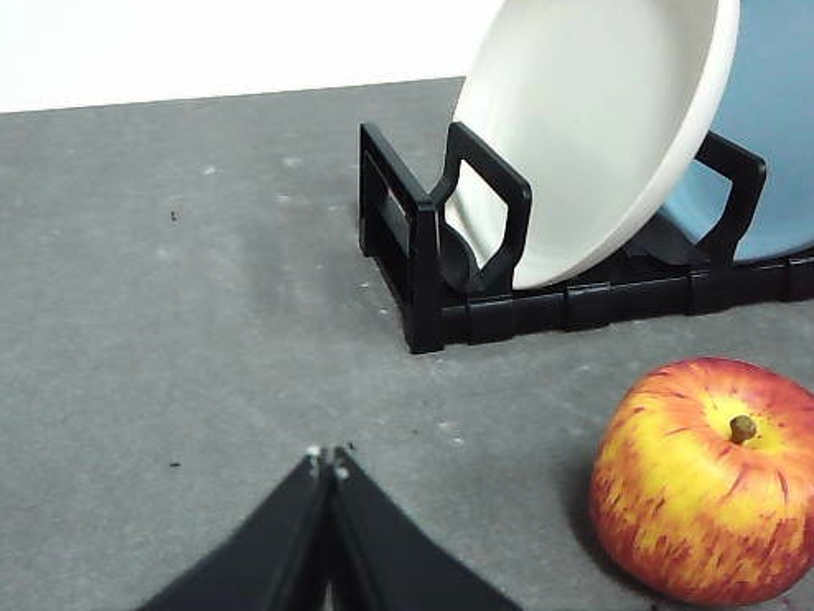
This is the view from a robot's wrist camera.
[request] Does the gripper move away from the apple when it travels right?
[a] No [b] Yes
[reply] [a] No
[request] is the apple down or up from the light blue plate at (x=781, y=106) in the frame
[a] up [b] down
[reply] [b] down
[request] Should a helper move the light blue plate at (x=781, y=106) left or right, as seen here, to put it in line with the gripper?
[a] left [b] right
[reply] [a] left
[request] Relative to the apple, is the light blue plate at (x=781, y=106) farther from or closer to the camera?
[a] farther [b] closer
[reply] [a] farther
